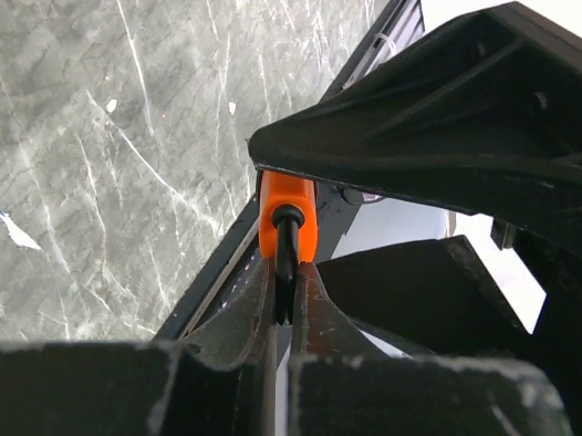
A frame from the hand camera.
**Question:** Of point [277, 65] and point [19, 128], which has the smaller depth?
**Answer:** Point [19, 128]

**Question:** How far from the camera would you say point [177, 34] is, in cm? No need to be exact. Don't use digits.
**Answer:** Twenty-nine centimetres

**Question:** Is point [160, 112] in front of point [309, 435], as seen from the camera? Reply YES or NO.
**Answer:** NO

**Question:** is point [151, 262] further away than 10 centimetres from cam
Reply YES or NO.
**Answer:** YES

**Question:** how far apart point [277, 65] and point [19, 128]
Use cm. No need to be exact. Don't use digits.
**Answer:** Twenty-three centimetres

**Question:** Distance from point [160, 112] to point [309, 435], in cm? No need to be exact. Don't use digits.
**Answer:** Twenty-eight centimetres

